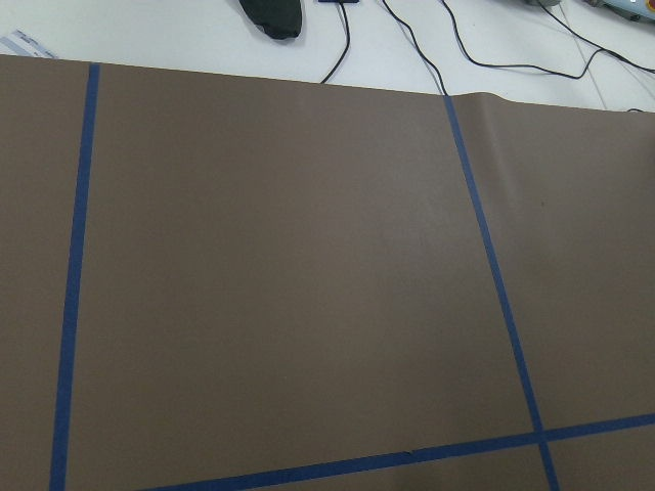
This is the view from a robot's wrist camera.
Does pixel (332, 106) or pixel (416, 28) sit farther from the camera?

pixel (416, 28)

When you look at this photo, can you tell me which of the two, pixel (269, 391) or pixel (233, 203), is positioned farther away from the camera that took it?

pixel (233, 203)

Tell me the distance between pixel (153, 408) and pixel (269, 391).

0.091 meters

